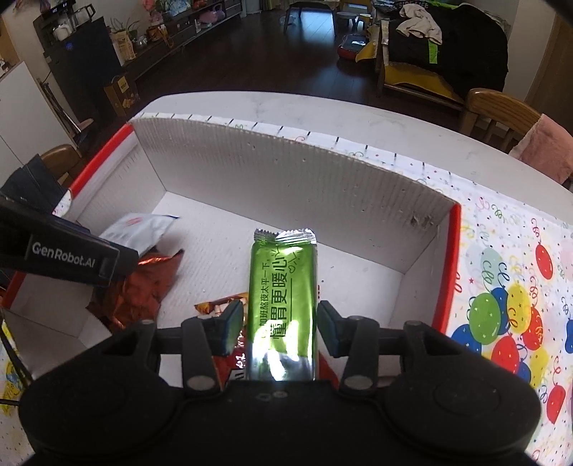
Q1. how far away is pixel column 221, row 452 from the camera in this shot
In mm, please. Number only.
A1. 36

Q2. Pixel column 186, row 50 is less than 1000 mm from camera, true? Reply YES or NO.
A2. NO.

Q3. At what distance from the camera does pixel column 306, row 40 appear? In mm, please. Number only.
A3. 2237

Q4. Which is nearer to us in this shot, pixel column 291, row 295 or pixel column 122, row 160?
A4. pixel column 291, row 295

Q5. camera to pixel column 167, row 91 distance pls
In mm, please. Number only.
A5. 1840

Q6. Tell me the distance from the viewpoint to pixel column 178, row 182. In mm, please. Number only.
A6. 266

